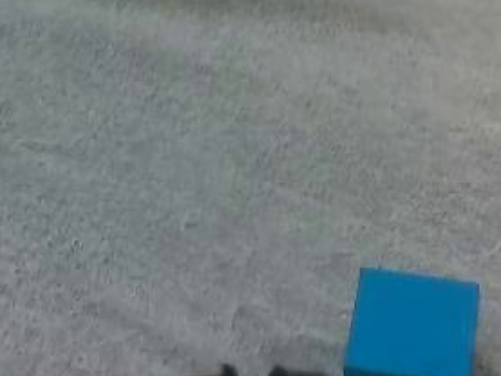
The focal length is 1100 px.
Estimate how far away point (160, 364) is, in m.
0.395
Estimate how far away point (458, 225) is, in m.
0.423
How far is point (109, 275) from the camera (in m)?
0.424
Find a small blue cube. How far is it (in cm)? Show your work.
Location: (413, 322)
Edge pixels: (349, 346), (470, 364)
Apparent size = √((470 − 349)² + (364 − 346)²) = 122 px
Real size ≈ 3.8 cm
Distance from the camera = focal length × real size / apparent size = 1100 × 3.8 / 122 = 34.3 cm
